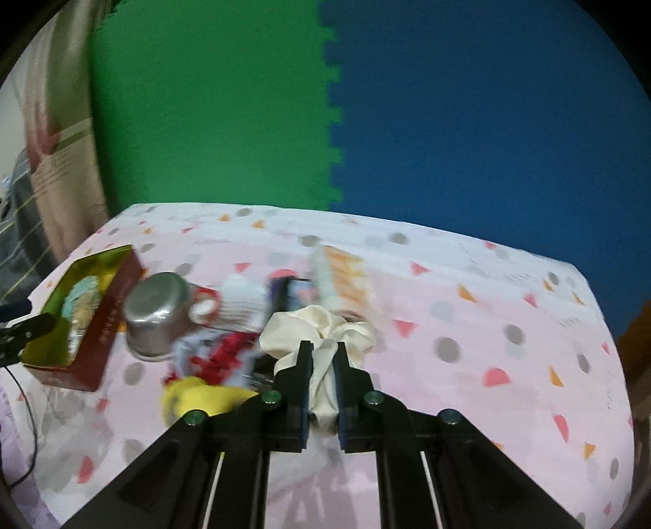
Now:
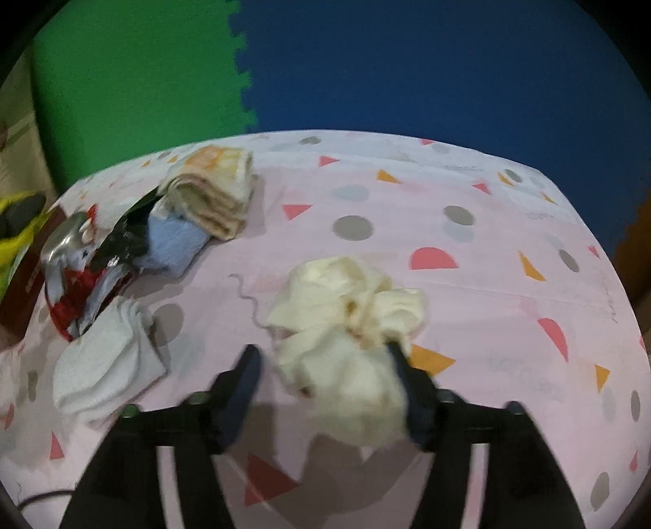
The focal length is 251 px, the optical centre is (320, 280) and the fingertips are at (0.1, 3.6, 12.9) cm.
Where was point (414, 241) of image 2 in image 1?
[486, 362]
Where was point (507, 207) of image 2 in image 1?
[547, 318]
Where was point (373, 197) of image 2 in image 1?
[458, 317]
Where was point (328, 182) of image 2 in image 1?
[424, 297]
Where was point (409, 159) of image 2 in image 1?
[479, 270]
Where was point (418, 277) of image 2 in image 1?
[488, 392]
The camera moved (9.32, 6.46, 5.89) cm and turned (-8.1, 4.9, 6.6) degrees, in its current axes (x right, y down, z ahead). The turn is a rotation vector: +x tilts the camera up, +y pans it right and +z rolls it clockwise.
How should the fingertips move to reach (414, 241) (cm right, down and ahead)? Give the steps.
Same point in image 1: (486, 362)
Lens distortion: too large to triangulate
Depth by eye ~ 17.8 cm
Right of the camera ~ 7.1 cm
Down from the camera ~ -3.0 cm
From the fingertips = (right, down, depth) - fingertips = (7.1, -3.0, 17.8) - (0.1, 3.6, 12.9) = (7.0, -6.6, 4.9) cm
Is that point where the fingertips would close? no
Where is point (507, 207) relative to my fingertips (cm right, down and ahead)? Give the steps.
Same point in image 1: (547, 318)
Lens distortion: too large to triangulate
Depth by eye ~ 21.4 cm
Right of the camera ~ 21.0 cm
Down from the camera ~ -8.2 cm
From the fingertips = (right, down, depth) - fingertips = (21.0, -8.2, 21.4) - (0.1, 3.6, 12.9) = (20.9, -11.8, 8.5) cm
Is that point where the fingertips would close? no
